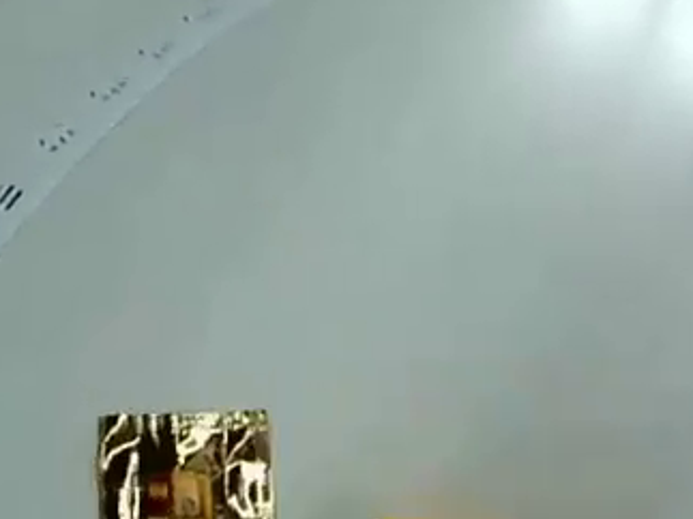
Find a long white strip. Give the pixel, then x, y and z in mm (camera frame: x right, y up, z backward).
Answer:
(123, 95), at (-123, 97, -224)

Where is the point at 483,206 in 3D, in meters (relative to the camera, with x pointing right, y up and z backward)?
(0.056, 0.022, -0.180)

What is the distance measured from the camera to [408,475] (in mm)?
130

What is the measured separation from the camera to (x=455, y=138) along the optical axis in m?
0.199

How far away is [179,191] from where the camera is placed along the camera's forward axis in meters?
0.186

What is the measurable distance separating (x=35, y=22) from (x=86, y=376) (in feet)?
1.173

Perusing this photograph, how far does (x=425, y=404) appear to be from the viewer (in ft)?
0.463

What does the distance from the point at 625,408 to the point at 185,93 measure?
24.8 centimetres

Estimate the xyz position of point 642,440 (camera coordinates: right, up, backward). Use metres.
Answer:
(0.111, -0.061, -0.131)

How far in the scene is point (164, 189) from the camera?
18.7 centimetres

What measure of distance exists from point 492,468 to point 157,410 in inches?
4.50

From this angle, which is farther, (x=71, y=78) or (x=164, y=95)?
(x=71, y=78)

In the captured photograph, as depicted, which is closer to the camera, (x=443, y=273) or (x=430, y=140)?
(x=443, y=273)

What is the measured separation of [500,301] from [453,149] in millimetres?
74

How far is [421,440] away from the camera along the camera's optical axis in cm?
13.5

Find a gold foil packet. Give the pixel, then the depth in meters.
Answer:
(185, 494), 0.126 meters

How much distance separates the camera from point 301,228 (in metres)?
0.175

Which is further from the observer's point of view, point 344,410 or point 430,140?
point 430,140

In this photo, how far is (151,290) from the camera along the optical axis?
0.163 meters
